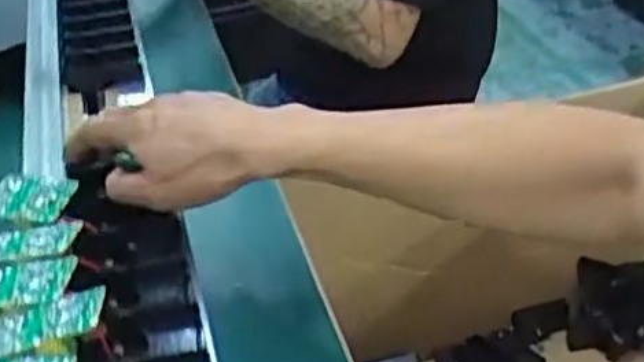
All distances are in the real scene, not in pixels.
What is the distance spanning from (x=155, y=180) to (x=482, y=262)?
0.538 m

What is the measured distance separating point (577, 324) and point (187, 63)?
0.595 metres

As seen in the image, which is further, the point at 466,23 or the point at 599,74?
the point at 599,74

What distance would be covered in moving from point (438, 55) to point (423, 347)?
1.195 ft

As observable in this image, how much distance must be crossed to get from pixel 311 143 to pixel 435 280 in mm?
509

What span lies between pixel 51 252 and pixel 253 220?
157 mm

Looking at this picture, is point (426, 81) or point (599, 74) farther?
point (599, 74)

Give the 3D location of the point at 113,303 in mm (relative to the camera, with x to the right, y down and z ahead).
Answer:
(-130, 77, 571)

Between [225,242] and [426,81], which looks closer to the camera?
[225,242]

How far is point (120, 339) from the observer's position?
1.765 ft

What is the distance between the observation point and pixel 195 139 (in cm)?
56.8

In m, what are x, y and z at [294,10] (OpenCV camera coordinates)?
(-0.031, -0.195, 1.016)

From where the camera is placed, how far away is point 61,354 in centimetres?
48.5

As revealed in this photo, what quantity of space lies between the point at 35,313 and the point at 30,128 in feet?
1.095

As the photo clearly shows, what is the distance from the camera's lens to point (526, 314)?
1.070 meters

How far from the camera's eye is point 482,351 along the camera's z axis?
1.046m

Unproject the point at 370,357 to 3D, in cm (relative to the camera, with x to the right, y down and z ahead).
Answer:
(5.6, 20.4, 103.7)

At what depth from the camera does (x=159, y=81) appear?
1.189 m

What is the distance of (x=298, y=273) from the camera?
65.5 cm

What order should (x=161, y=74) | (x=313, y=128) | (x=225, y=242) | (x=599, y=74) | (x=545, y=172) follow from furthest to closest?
(x=599, y=74) > (x=161, y=74) > (x=225, y=242) > (x=313, y=128) > (x=545, y=172)

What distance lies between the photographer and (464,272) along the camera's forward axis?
3.361 feet

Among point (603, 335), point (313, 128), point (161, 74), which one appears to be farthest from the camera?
point (161, 74)

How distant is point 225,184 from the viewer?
574mm
